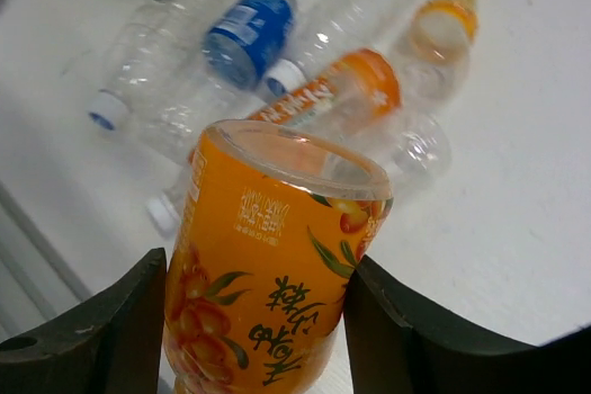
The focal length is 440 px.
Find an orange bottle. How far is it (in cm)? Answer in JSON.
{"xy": [272, 256], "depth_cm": 11.9}
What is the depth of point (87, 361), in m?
0.07
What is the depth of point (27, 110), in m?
0.44
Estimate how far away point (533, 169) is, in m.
0.36
